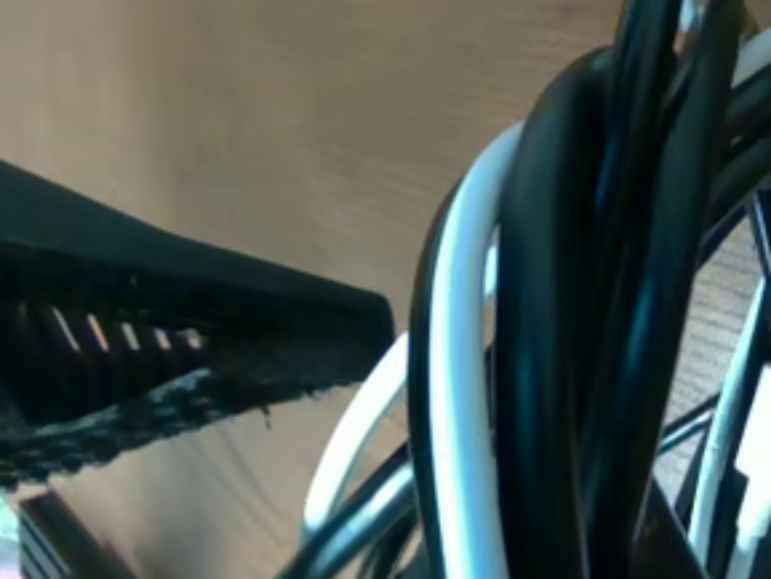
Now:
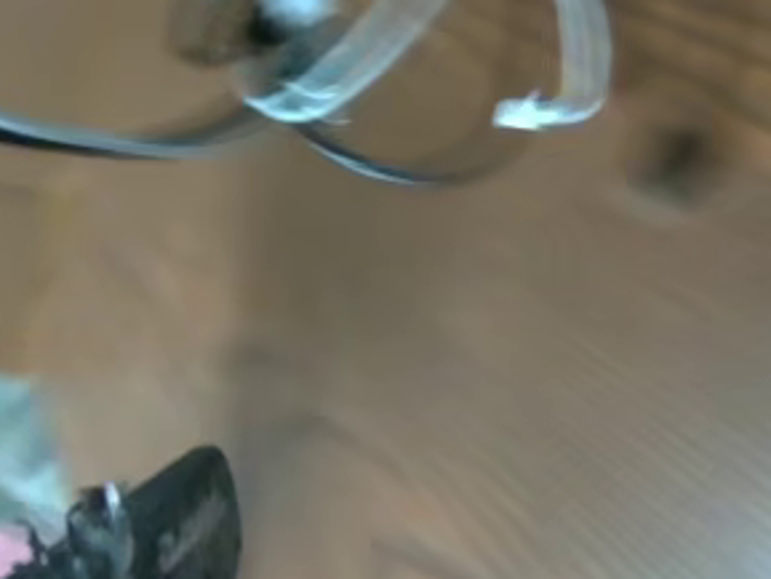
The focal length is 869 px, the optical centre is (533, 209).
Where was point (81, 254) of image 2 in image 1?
out of view
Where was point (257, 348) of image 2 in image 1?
hidden
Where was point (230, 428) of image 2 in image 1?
hidden
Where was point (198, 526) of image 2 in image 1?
on the gripper
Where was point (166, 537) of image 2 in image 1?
on the gripper
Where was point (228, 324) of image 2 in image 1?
hidden
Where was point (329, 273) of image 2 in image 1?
[206, 207]
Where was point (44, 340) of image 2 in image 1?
out of view
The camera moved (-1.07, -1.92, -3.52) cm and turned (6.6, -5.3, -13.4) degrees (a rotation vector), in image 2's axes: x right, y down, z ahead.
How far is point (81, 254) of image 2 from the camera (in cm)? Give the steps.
Same point in image 1: out of view, so can't triangulate
Estimated depth ≈ 82.7 cm
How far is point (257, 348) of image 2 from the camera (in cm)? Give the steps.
Same point in image 1: hidden, so can't triangulate
Estimated depth ≈ 51.8 cm
